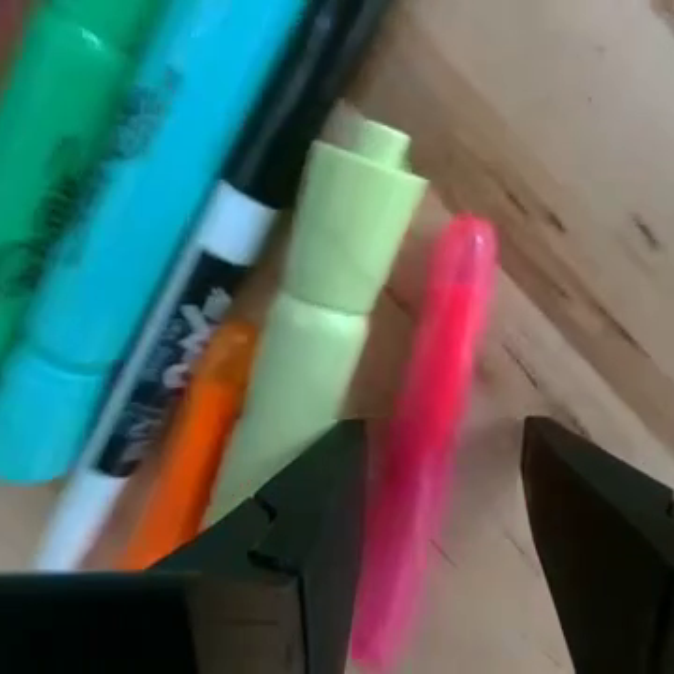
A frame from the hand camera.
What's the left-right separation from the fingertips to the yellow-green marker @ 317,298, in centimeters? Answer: Left by 2 cm.
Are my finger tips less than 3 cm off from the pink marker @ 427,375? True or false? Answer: True.
